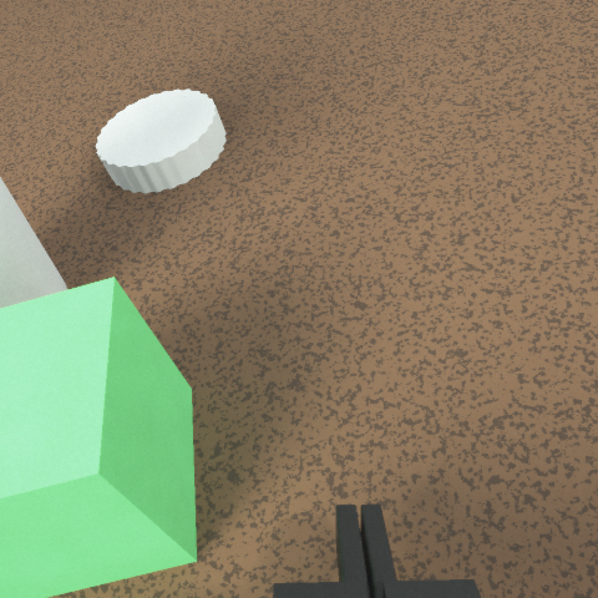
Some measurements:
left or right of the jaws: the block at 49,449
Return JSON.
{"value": "left"}
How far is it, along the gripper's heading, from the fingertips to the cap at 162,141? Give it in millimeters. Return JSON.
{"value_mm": 132}
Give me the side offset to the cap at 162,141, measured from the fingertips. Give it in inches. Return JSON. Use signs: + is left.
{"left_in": 2.5}
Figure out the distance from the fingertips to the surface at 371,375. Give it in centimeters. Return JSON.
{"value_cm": 4.6}
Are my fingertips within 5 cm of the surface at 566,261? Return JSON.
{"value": false}
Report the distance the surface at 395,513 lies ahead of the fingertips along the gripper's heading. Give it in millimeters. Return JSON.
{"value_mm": 12}
